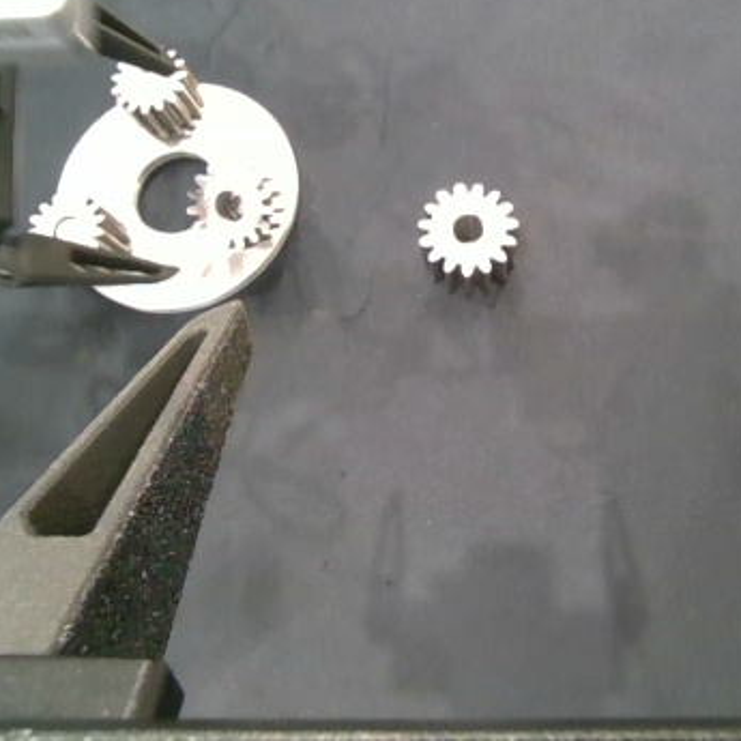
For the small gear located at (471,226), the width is two inches.
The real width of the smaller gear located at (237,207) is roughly two inches.
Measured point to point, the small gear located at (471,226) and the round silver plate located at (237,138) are six inches apart.
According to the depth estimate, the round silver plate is fifteen inches from the camera.
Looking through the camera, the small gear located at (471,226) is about fourteen inches away.
